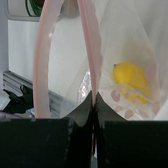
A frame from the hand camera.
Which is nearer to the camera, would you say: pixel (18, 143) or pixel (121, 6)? Pixel (18, 143)
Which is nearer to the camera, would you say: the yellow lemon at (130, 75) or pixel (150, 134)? Pixel (150, 134)
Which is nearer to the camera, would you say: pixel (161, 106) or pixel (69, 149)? Pixel (69, 149)
